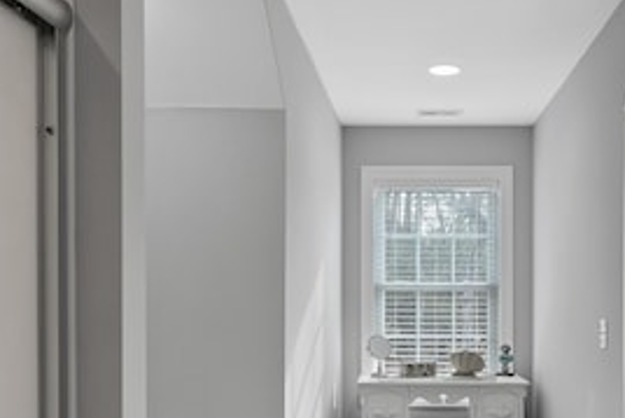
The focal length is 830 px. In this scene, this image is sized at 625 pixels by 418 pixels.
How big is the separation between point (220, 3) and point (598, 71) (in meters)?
1.69

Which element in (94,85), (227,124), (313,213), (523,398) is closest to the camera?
(94,85)

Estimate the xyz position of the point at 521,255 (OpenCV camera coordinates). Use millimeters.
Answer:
(1464, 323, 5708)

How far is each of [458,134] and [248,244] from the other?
114 inches

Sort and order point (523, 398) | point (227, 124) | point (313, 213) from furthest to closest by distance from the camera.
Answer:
point (523, 398), point (313, 213), point (227, 124)

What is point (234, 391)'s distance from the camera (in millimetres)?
3267

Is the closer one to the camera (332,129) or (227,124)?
(227,124)

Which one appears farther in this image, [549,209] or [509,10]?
[549,209]

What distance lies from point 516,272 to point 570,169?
60.2 inches

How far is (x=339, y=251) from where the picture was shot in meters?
5.56

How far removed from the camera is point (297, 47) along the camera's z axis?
3.77m

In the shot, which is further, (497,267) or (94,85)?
(497,267)

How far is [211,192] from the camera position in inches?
132

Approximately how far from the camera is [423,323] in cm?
579

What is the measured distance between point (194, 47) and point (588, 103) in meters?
1.85

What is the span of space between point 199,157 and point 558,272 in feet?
7.39

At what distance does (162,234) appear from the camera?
339cm

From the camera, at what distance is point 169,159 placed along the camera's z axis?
11.3 ft

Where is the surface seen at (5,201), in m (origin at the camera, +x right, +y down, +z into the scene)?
(-0.47, -0.01, 1.37)

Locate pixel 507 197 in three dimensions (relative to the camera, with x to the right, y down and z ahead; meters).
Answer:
(1.36, -0.08, 5.74)

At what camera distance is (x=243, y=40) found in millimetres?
3101

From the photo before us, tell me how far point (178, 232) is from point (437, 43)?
4.82 feet

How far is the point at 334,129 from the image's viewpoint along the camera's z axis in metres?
5.42
